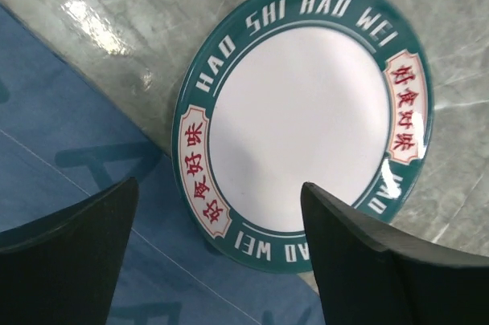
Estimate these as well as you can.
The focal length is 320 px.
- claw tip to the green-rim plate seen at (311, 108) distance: 108mm
